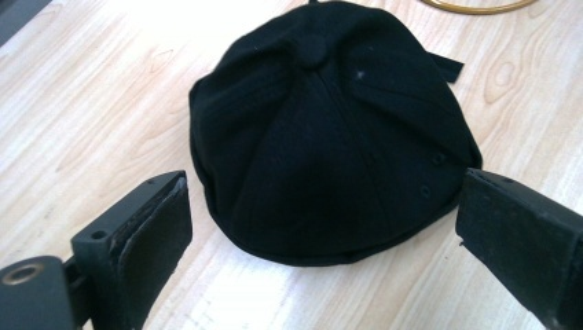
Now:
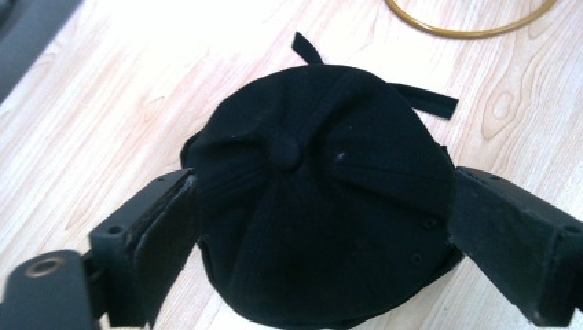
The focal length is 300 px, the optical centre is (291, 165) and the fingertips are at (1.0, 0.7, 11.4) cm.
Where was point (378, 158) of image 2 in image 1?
[396, 82]
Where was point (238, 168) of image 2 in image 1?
[257, 82]
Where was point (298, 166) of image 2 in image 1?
[324, 65]
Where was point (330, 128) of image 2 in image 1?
[352, 46]
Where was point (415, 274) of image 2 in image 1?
[424, 205]
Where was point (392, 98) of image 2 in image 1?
[408, 33]
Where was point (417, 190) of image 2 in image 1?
[430, 117]
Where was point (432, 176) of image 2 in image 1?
[444, 107]
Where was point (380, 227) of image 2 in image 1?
[392, 151]
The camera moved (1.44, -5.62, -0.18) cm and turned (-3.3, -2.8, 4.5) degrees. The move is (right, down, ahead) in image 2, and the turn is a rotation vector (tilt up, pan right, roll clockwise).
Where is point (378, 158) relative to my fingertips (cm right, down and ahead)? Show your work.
In image 1: (396, 82)
Lens distortion: small
Corrected for the turn = (396, 82) rotated by (3.3, 2.8, -4.5) degrees = (407, 52)
Shift in y = 52 - 158 = -106 px
Pixels from centre = 52 - 165 = -113 px
Depth = (focal length × move down - pixels from centre × move ahead) / shift = (300 × (-5.62) - (-113) × (-0.18)) / (-106) = (-1686 - 20.34) / (-106) = -1706.34 / (-106) = 16.1 cm
Right of the camera = (x - centre x) × depth / focal length = (378 - 291) × 16.1 / 300 = 4.7 cm
Down from the camera = (y - centre y) × depth / focal length = (158 - 165) × 16.1 / 300 = -0.4 cm
Offset = (right, down, depth) - fingertips = (4.7, -0.4, 16.1) - (1.0, 0.7, 11.4) = (3.7, -1.1, 4.7) cm
Between the fingers? no
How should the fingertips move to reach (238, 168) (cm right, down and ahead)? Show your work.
In image 1: (257, 82)
Lens distortion: small
Corrected for the turn = (257, 82) rotated by (3.3, 2.8, -4.5) degrees = (264, 66)
Shift in y = 66 - 168 = -102 px
Pixels from centre = 66 - 165 = -99 px
Depth = (focal length × move down - pixels from centre × move ahead) / shift = (300 × (-5.62) - (-99) × (-0.18)) / (-102) = (-1686 - 17.82) / (-102) = -1703.82 / (-102) = 16.7 cm
Right of the camera = (x - centre x) × depth / focal length = (238 - 291) × 16.7 / 300 = -3.0 cm
Down from the camera = (y - centre y) × depth / focal length = (168 - 165) × 16.7 / 300 = 0.2 cm
Offset = (right, down, depth) - fingertips = (-3.0, 0.2, 16.7) - (1.0, 0.7, 11.4) = (-4.0, -0.5, 5.3) cm
Between the fingers? no
